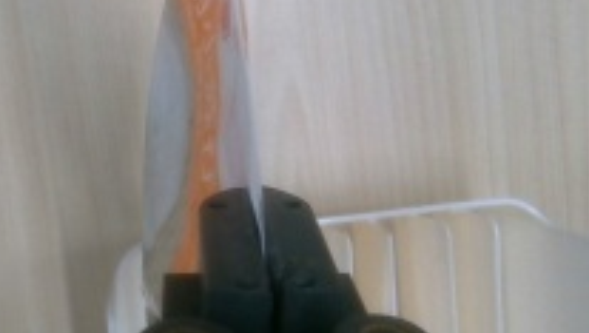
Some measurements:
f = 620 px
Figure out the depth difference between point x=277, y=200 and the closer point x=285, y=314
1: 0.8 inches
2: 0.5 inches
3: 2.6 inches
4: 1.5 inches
4

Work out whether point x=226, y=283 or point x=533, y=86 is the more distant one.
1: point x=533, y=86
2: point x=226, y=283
1

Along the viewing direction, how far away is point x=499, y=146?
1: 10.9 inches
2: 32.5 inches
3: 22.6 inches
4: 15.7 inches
4

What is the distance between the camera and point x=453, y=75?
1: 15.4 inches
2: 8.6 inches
1

